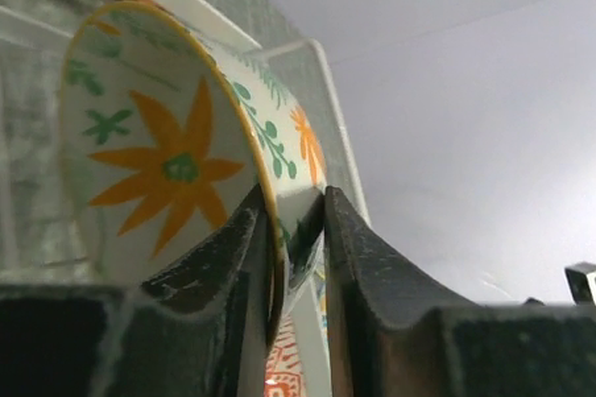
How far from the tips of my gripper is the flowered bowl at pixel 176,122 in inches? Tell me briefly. The gap is 2.6 inches.
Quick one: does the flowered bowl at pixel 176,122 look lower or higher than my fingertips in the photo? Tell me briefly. In the photo, the flowered bowl at pixel 176,122 appears higher than the fingertips.
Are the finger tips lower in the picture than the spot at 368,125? Yes.
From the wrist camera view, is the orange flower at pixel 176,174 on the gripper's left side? Yes.
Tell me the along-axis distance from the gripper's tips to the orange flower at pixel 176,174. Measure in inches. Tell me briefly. Around 1.1 inches forward.
